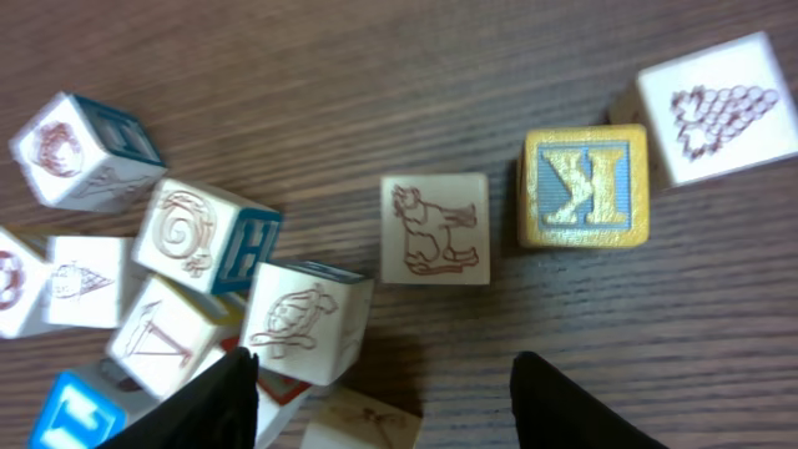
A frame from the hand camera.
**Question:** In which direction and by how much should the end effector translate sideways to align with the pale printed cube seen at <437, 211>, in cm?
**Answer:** Right by 1.1 cm

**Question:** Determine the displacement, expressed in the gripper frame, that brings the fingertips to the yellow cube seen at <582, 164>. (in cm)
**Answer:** Right by 4.8 cm / up by 4.2 cm / forward by 3.0 cm

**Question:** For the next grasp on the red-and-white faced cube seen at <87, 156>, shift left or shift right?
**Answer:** Left

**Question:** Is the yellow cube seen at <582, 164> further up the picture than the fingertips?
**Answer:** Yes

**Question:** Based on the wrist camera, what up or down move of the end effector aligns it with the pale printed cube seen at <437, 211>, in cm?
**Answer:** Up by 2.8 cm

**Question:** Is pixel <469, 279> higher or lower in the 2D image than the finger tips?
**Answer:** Higher

